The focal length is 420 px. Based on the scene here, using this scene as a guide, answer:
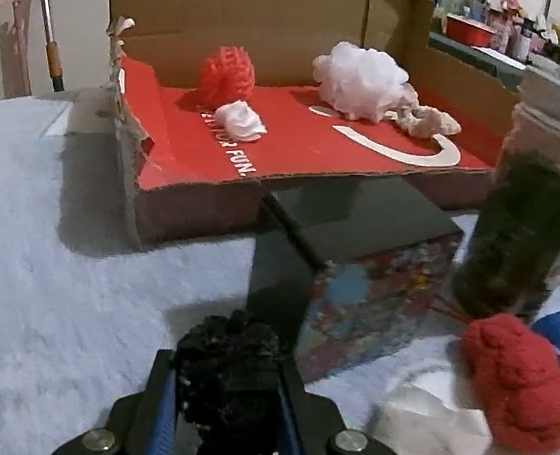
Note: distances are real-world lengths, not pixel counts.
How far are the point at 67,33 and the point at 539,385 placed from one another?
1297 mm

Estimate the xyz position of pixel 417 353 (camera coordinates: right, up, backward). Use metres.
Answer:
(0.063, -0.056, -0.177)

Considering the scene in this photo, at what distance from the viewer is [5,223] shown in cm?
20.2

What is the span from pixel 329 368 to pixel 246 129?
20.4cm

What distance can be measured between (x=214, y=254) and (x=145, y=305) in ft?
0.15

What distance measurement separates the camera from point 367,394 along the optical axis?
6.13 inches

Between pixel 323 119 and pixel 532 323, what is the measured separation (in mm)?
257

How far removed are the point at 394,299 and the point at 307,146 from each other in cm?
19.9

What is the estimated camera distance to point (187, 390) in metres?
0.10

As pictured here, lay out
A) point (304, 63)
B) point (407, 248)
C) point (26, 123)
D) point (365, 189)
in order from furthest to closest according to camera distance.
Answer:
point (304, 63) > point (26, 123) > point (365, 189) > point (407, 248)

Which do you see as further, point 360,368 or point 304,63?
point 304,63

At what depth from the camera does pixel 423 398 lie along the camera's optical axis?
5.66 inches

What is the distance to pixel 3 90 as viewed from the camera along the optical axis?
1.02 m

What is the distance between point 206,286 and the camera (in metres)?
0.19

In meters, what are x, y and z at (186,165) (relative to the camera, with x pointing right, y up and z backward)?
(-0.061, 0.041, -0.269)

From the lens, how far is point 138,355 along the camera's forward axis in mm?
152

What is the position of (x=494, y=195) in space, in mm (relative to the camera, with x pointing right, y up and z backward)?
(105, 17, -185)

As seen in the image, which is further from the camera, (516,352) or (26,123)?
(26,123)

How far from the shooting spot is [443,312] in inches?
7.89

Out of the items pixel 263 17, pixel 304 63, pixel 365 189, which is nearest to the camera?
pixel 365 189

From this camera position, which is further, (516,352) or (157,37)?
(157,37)

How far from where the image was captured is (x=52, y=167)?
0.25 m

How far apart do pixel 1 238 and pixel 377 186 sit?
7.56 inches
